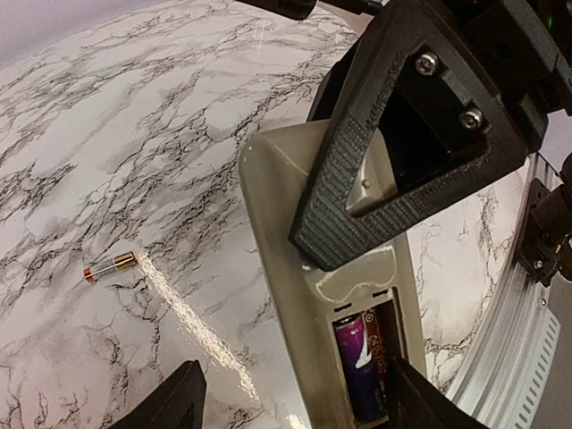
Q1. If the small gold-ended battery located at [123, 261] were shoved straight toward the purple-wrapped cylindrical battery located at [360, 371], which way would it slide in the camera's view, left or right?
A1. right

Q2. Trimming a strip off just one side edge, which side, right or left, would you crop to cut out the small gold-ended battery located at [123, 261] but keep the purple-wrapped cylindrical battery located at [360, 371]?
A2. left

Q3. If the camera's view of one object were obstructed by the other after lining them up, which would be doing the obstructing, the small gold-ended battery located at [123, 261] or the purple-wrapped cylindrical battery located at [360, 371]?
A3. the purple-wrapped cylindrical battery

